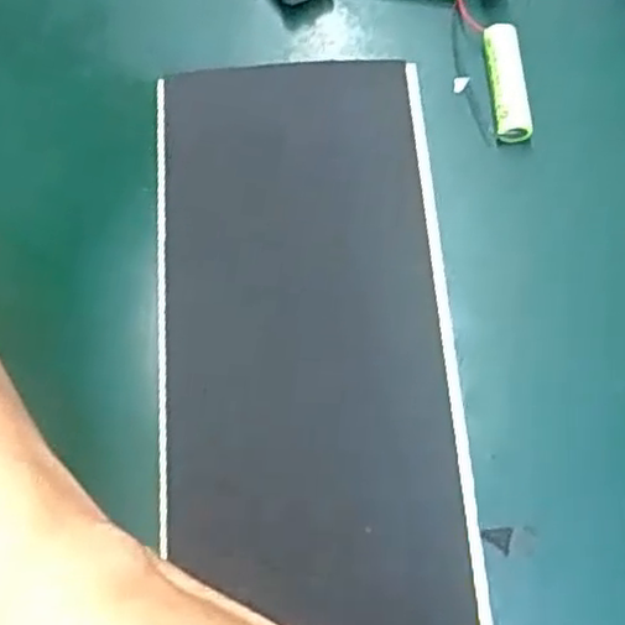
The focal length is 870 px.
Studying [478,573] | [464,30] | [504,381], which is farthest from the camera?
[464,30]

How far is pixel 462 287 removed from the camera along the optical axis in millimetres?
337

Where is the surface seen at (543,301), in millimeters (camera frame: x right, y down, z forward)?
(90, -4, 335)

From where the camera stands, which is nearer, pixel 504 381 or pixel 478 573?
pixel 478 573

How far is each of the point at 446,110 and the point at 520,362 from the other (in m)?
0.11

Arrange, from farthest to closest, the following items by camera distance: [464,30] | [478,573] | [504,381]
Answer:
[464,30]
[504,381]
[478,573]

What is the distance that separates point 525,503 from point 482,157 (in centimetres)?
13.7

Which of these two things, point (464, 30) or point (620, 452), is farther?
point (464, 30)

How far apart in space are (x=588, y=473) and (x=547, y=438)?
1.8 cm

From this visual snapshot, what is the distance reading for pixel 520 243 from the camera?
343 mm

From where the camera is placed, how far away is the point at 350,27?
372 millimetres

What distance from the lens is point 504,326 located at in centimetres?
33.2

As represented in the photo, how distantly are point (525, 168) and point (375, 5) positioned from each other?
102 millimetres

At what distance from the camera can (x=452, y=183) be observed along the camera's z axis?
1.146 feet

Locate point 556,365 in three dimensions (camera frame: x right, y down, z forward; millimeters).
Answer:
(92, 20, 325)

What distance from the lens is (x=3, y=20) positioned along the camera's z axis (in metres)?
0.39

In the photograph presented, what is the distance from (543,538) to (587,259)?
0.11m

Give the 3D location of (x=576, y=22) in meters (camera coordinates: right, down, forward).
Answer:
(0.116, -0.128, 0.366)

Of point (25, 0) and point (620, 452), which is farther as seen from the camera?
point (25, 0)

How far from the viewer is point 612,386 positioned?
0.32 meters

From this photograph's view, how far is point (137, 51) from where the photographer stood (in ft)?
1.23

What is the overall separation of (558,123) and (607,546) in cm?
16.9

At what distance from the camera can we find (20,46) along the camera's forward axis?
14.98 inches
